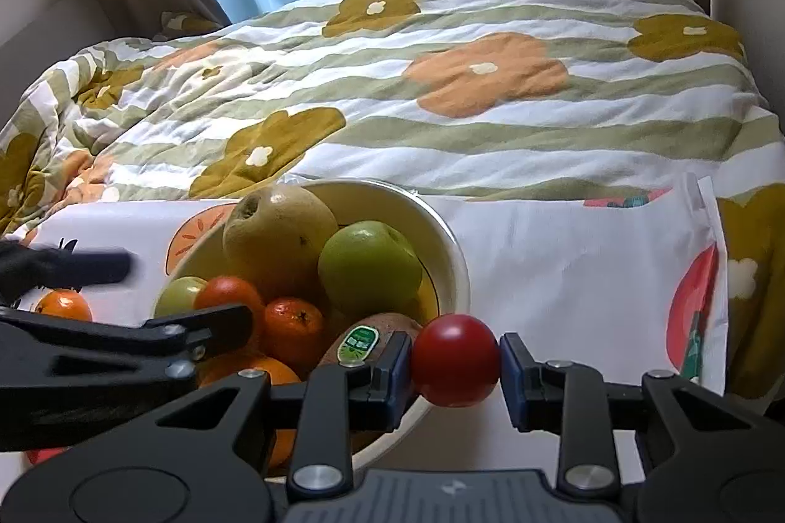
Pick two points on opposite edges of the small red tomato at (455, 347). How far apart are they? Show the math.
Physical span ≈ 2.8 cm
Endpoints: (455, 314), (455, 406)
Apparent span = 406 - 314 = 92 px
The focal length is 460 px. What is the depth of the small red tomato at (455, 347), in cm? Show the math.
Distance from the camera = focal length * physical span / apparent span = 460 * 2.8 / 92 = 14.0 cm
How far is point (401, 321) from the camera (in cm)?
21.0
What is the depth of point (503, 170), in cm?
60.5
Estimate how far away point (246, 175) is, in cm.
72.4
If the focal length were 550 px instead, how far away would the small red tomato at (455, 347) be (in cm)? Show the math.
Distance from the camera = focal length * physical span / apparent span = 550 * 2.8 / 92 = 16.7 cm
